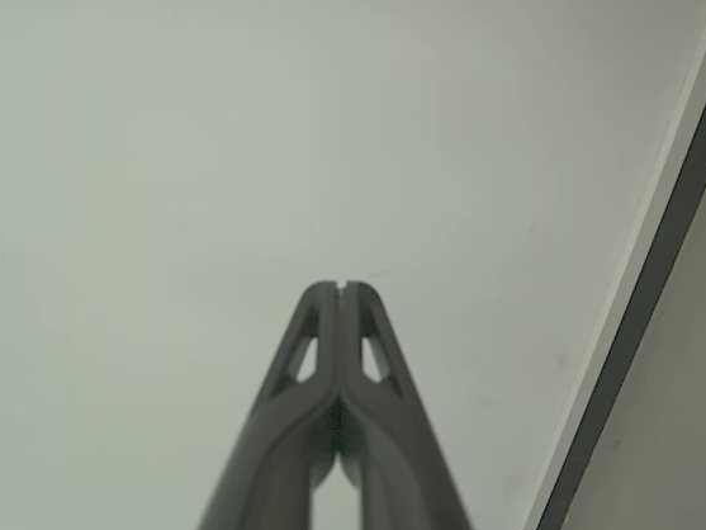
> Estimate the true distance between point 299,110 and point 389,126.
9.7 centimetres
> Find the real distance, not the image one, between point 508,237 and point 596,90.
19.0 centimetres
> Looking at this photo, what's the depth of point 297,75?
62.5 centimetres
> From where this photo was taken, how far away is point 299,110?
64.6 centimetres
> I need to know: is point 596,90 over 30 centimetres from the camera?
yes
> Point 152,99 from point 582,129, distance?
46.0 centimetres
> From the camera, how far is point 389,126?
66.0 centimetres
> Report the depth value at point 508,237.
74.6 centimetres
